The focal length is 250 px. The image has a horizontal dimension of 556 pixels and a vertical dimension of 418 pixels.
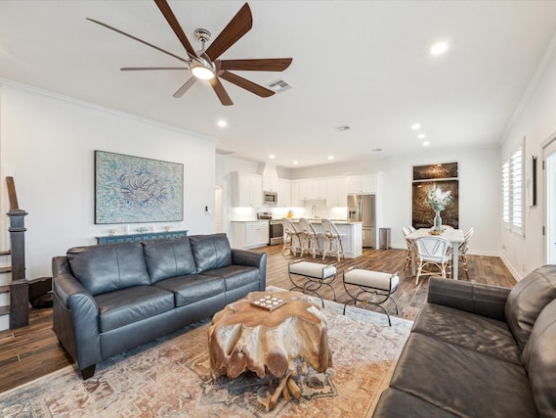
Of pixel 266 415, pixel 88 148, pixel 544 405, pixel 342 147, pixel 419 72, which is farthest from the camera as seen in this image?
pixel 342 147

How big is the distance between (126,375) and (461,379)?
2267 mm

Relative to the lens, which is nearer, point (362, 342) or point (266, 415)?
point (266, 415)

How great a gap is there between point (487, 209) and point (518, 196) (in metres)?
2.68

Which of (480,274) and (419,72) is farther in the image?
(480,274)

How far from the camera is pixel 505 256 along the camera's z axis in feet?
17.8

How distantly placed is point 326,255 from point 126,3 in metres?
5.99

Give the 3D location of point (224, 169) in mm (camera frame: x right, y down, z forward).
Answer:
(-1686, -1237, 7855)

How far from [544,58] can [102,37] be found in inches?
186

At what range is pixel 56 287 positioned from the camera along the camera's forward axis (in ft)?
7.35

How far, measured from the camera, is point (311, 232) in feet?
21.2

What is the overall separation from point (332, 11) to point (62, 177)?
4358 mm

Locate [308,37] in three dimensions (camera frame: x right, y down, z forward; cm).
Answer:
(31, -169, 243)

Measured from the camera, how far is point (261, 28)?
232 cm

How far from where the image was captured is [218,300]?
9.32 ft

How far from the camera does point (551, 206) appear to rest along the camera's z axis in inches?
109

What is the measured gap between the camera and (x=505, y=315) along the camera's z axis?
1.76 meters

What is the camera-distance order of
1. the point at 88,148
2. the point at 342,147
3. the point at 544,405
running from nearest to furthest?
the point at 544,405 → the point at 88,148 → the point at 342,147

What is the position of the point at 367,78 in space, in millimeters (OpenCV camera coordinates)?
(1171, -1684, 3162)

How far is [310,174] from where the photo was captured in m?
9.85

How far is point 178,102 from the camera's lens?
13.1 ft

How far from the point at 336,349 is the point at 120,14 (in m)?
3.56

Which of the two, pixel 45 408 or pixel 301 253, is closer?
pixel 45 408
